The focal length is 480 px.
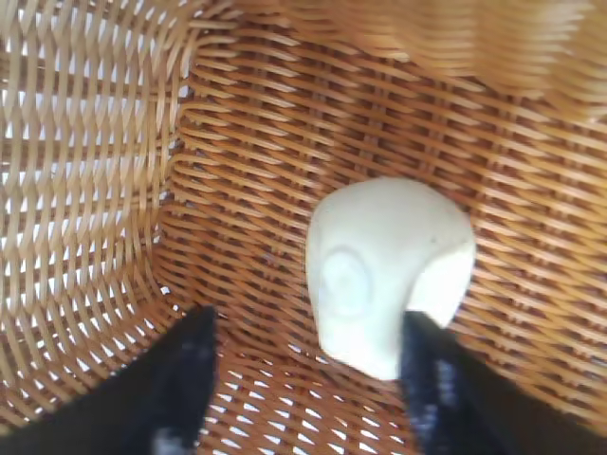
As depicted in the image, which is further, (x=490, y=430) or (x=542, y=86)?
(x=542, y=86)

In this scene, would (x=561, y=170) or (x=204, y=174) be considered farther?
(x=204, y=174)

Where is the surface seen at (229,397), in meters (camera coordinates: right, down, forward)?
(-0.028, 0.066, 0.178)

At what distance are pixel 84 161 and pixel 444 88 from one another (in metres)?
0.124

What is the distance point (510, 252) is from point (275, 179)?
0.086 m

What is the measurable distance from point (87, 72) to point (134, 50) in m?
0.018

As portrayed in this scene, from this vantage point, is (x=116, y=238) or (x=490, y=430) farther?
(x=116, y=238)

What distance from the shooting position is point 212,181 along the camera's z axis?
18.9 centimetres

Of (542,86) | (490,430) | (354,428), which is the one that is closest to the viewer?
(490,430)

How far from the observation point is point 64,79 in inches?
5.99

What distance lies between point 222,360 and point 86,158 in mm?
90

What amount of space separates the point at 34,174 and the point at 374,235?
0.109 metres

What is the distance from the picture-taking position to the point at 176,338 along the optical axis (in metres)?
0.098

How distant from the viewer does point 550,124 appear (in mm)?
153

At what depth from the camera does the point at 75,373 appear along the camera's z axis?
0.173 metres

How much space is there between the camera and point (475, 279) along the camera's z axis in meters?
0.167

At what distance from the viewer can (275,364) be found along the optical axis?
0.625 feet

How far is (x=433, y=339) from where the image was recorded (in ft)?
0.331

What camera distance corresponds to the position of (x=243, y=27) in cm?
17.4

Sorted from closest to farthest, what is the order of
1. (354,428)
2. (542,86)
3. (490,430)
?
(490,430)
(542,86)
(354,428)

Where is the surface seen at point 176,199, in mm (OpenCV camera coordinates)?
(-52, -7, 194)

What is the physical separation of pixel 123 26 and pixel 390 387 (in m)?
0.156

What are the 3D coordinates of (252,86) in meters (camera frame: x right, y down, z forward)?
(-0.020, -0.048, 0.178)
